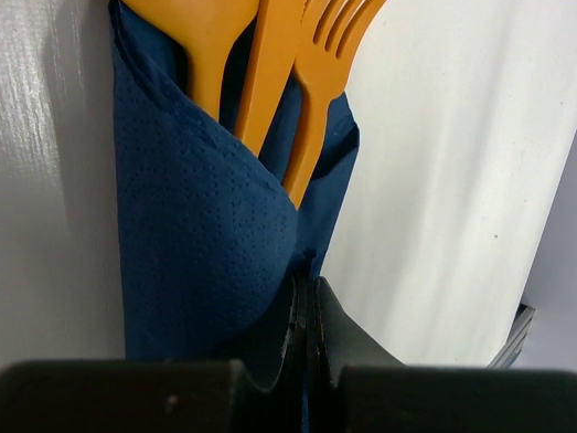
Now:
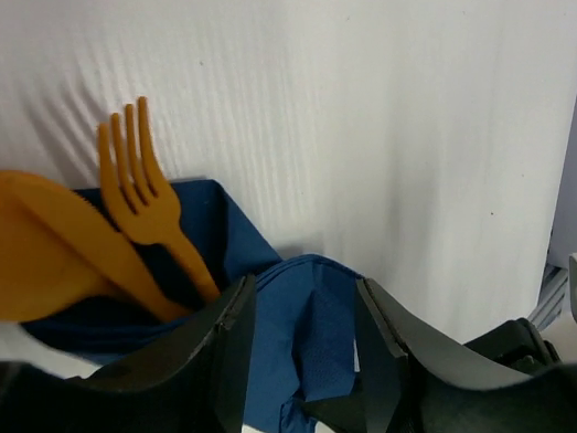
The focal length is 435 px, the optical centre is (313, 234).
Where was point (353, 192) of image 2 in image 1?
[388, 178]
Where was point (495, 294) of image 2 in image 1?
[480, 326]
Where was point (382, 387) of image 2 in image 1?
on the gripper
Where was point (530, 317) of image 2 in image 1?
[498, 354]
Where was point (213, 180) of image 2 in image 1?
moved
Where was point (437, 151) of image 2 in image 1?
[469, 151]
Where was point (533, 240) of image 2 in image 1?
[517, 272]
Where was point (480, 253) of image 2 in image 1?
[478, 279]
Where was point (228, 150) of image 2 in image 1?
hidden
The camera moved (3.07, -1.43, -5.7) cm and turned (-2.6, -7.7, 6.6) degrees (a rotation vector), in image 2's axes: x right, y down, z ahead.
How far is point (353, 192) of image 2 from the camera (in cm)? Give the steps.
In image 1: (388, 178)
Lens distortion: small
Corrected for the turn = (388, 178) rotated by (2.6, 7.7, -6.6) degrees = (442, 144)
Disparity in x = 442 - 353 = 89 px
Pixels from centre = 442 - 313 = 129 px
Depth = (focal length · move right - pixels from centre · move ahead) / disparity = (435 · 3.07 - 129 · (-5.7)) / 89 = (1335.45 - (-735.3)) / 89 = 2070.75 / 89 = 23.3 cm
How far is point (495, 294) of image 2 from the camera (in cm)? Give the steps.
In image 1: (480, 326)
Lens distortion: small
Corrected for the turn = (480, 326) rotated by (2.6, 7.7, -6.6) degrees = (559, 287)
Disparity in x = 559 - 495 = 64 px
Pixels from centre = 559 - 313 = 246 px
Depth = (focal length · move right - pixels from centre · move ahead) / disparity = (435 · 3.07 - 246 · (-5.7)) / 64 = (1335.45 - (-1402.2)) / 64 = 2737.65 / 64 = 42.8 cm
